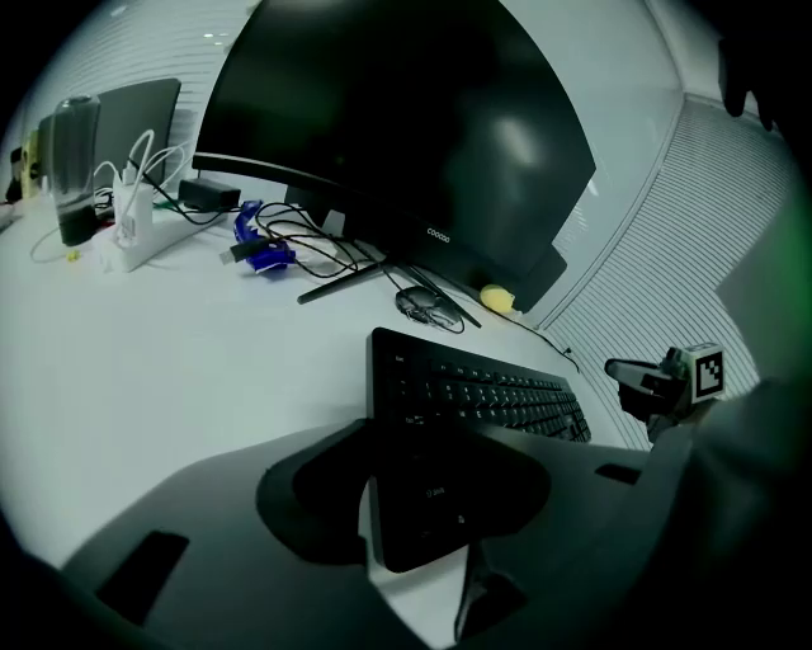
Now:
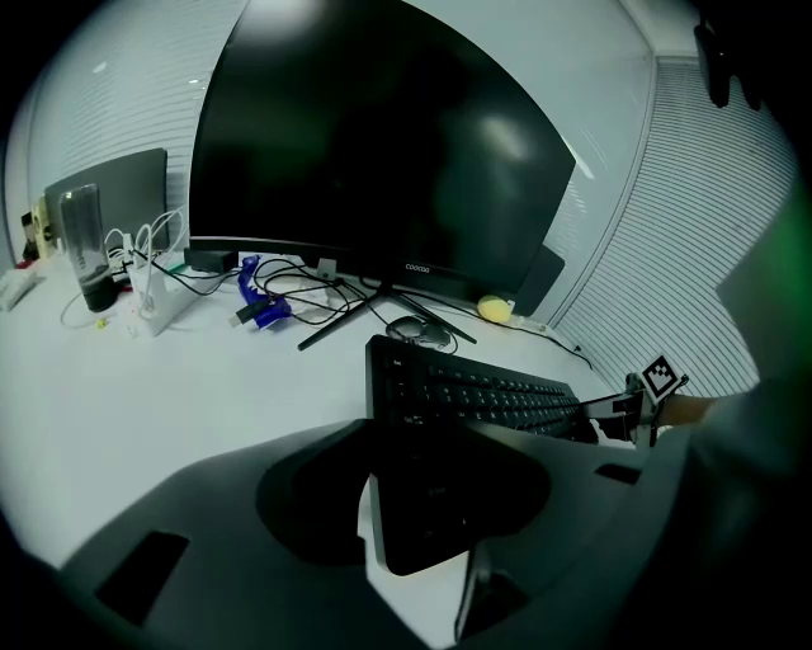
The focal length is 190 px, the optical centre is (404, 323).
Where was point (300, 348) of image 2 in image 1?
[300, 301]
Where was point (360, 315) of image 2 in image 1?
[368, 279]
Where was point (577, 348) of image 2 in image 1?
[568, 350]
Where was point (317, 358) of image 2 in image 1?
[319, 316]
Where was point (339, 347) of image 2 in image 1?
[344, 307]
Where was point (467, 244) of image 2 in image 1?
[490, 222]
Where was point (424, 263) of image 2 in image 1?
[444, 231]
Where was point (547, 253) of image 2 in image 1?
[553, 252]
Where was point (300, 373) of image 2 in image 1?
[298, 332]
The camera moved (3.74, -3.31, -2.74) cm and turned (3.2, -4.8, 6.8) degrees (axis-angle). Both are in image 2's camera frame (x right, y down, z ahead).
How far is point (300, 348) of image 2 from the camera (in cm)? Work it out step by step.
Match in image 1: (300, 301)
Lens distortion: too large to triangulate
Estimated depth ≈ 23.0 cm
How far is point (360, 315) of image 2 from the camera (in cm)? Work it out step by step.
Match in image 1: (368, 279)
Lens distortion: small
With the camera's turn undone = (368, 279) rotated by (-3.2, 4.8, -6.8) degrees = (380, 294)
Disparity in y = 294 - 315 = -21 px
Pixels from centre = 294 - 323 = -29 px
Depth = (focal length · move down - pixels from centre · move ahead) / disparity = (190 · (-3.31) - (-29) · (-2.74)) / (-21) = (-628.9 - 79.46) / (-21) = -708.36 / (-21) = 33.7 cm
